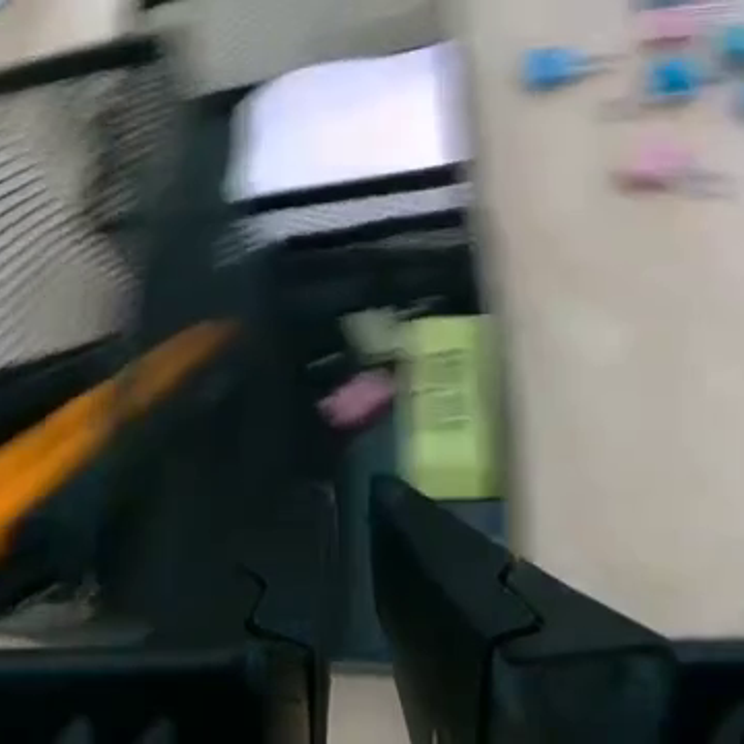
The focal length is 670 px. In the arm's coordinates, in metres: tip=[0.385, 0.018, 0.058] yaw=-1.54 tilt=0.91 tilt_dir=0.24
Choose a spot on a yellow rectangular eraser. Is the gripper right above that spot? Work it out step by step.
Yellow rectangular eraser: pixel (449, 420)
Going straight down, the gripper lands at: (393, 592)
Error right in the picture ≈ 0.019 m
Error up in the picture ≈ 0.043 m
Picture right, in the arm's axes = (cos(yaw), sin(yaw)) = (cos(-1.54), sin(-1.54)) = (0.031, -1.000)
Picture up, in the arm's axes = (-sin(yaw), cos(yaw)) = (1.000, 0.031)
Move = error right × picture right + error up × picture up = 0.019 × (0.031, -1.000) + 0.043 × (1.000, 0.031) = (0.044, -0.018) m
Goal = tip + move = (0.385, 0.018) + (0.044, -0.018) = (0.429, 0.000) m
Distance to move = √(0.044² + (-0.018)²) = 0.048 m
Lined up (within 0.02 m)? 0.048 ≥ 0.02, so no
